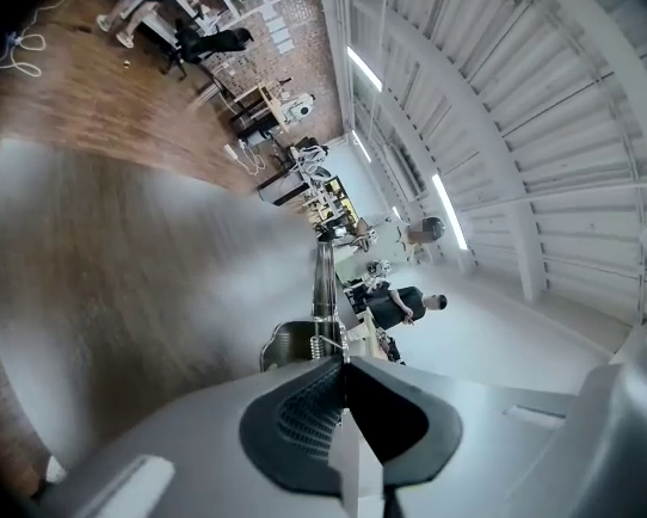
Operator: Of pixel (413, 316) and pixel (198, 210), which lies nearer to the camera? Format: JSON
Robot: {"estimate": "pixel (198, 210)"}
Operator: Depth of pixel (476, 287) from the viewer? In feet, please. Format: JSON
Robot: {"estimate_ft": 8.8}
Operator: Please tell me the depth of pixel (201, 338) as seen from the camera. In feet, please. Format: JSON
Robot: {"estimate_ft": 0.7}
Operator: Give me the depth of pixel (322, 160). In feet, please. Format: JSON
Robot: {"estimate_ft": 7.6}
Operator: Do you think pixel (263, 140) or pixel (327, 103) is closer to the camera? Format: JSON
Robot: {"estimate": "pixel (263, 140)"}
